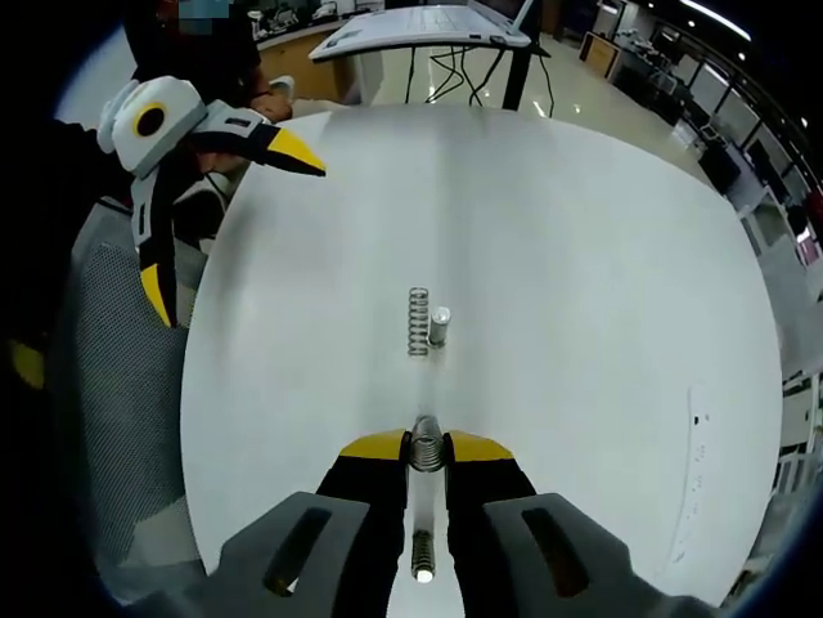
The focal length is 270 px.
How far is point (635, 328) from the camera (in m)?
0.221
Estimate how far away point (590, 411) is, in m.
0.196
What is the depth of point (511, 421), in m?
0.196
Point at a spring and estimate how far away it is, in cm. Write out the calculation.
Position in the image: (418, 295)
Endpoints: (418, 287), (418, 354)
Span in pixels = 354 - 287 = 67 px
Actual span ≈ 5.7 cm
Distance = focal length × actual span / span in pixels = 270 × 5.7 / 67 = 23.0 cm
